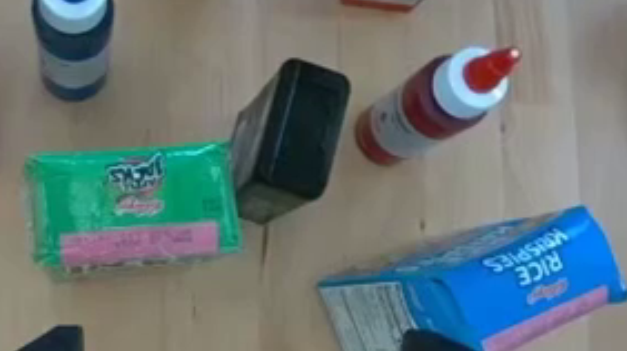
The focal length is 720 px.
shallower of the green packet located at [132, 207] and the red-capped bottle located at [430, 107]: green packet
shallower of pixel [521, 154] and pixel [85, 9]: pixel [85, 9]
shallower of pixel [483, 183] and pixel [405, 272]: pixel [405, 272]
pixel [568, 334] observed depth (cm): 42.5
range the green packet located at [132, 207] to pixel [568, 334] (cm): 28.5
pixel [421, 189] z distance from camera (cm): 41.4
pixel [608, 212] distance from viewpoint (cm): 45.0
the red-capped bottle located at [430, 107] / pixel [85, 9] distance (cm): 15.5
